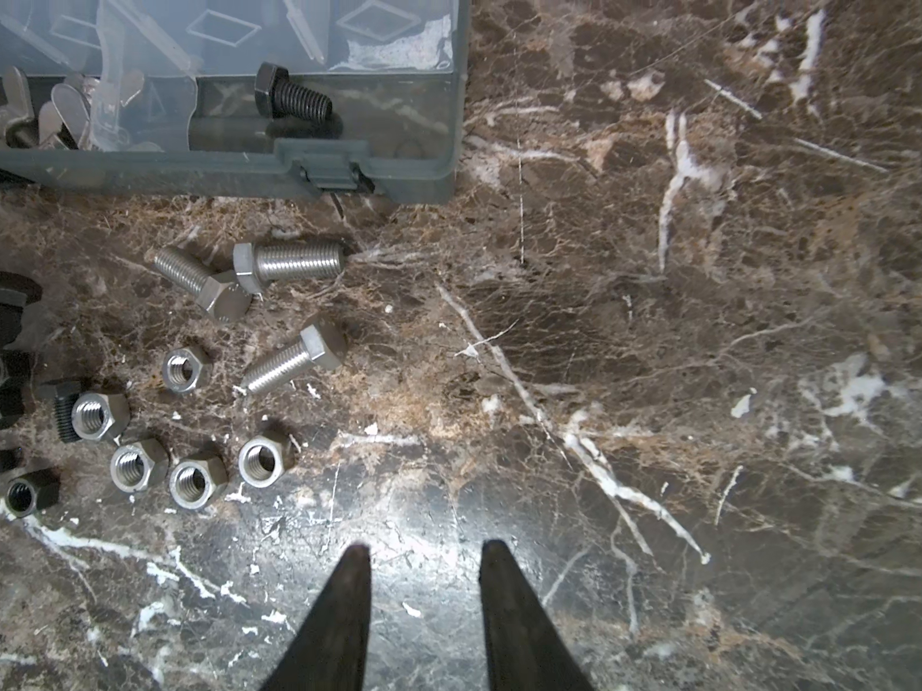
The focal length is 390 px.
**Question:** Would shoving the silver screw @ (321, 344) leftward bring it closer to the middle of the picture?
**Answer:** no

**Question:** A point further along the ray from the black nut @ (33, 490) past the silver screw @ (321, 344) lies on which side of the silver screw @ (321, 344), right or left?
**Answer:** right

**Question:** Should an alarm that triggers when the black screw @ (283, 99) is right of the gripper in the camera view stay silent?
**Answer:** yes

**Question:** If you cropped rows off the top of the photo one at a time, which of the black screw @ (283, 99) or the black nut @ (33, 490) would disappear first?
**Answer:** the black screw

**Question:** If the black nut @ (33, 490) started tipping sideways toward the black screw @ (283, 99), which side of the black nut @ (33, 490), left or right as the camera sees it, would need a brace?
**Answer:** right

